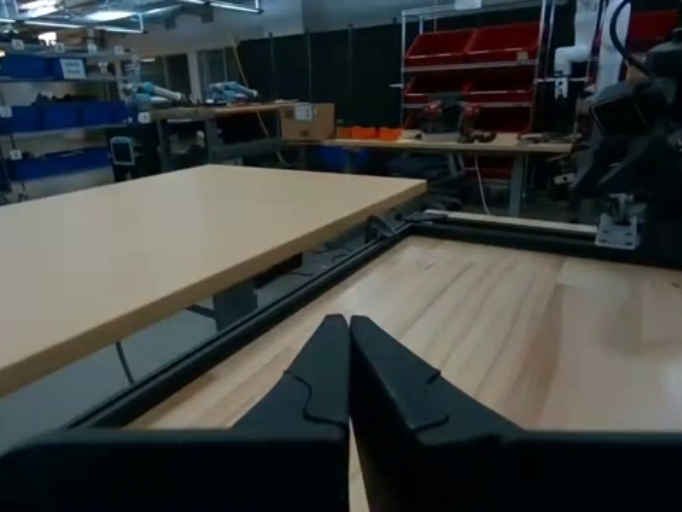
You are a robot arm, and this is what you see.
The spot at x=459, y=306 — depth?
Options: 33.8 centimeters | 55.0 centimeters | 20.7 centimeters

55.0 centimeters

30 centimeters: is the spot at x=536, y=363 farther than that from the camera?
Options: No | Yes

Yes

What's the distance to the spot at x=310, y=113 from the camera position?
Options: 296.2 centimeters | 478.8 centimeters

296.2 centimeters

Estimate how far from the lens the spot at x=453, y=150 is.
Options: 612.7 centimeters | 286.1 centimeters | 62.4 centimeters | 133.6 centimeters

286.1 centimeters

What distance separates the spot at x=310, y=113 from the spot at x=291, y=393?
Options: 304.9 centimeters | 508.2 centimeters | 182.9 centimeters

304.9 centimeters

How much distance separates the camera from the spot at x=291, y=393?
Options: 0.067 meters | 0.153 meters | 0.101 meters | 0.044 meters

0.067 meters

